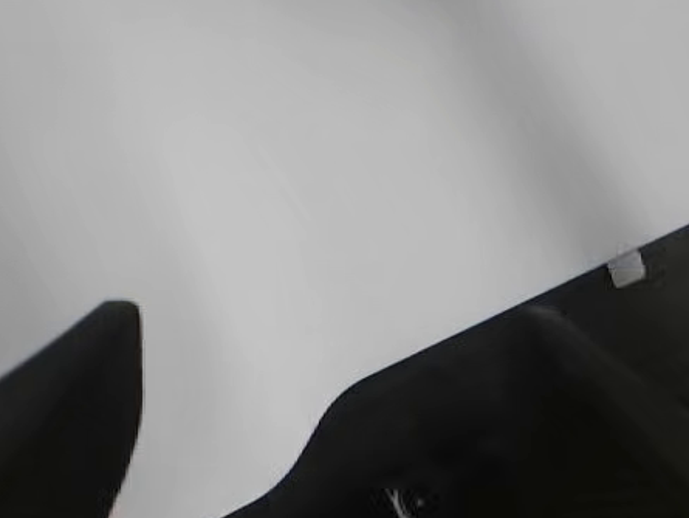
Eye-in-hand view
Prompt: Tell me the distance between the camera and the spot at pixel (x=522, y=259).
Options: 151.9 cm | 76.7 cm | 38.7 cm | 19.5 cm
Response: 38.7 cm

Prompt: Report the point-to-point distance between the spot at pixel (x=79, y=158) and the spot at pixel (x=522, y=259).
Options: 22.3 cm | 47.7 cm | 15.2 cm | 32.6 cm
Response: 22.3 cm

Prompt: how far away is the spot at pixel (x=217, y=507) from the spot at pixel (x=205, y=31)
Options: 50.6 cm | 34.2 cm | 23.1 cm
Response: 23.1 cm

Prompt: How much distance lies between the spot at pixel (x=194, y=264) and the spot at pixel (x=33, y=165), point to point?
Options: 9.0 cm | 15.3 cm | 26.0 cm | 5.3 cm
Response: 9.0 cm

